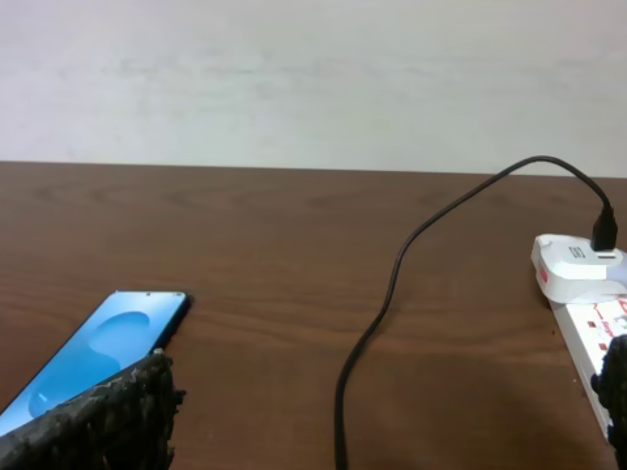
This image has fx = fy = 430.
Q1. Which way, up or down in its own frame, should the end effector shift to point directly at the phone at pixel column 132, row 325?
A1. Down.

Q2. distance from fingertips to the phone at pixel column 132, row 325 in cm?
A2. 31.7 centimetres.

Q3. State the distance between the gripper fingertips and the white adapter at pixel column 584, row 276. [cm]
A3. 27.5 centimetres.

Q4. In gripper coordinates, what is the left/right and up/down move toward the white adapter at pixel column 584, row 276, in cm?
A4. 15.6 centimetres right; 9.1 centimetres down.

